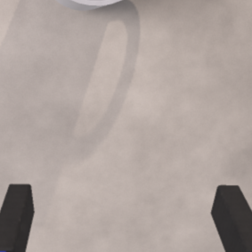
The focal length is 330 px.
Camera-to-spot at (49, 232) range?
about 14.0 inches

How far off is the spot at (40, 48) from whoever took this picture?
about 11.7 inches

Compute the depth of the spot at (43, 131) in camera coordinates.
about 12.6 inches

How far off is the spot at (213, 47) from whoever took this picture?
about 12.9 inches

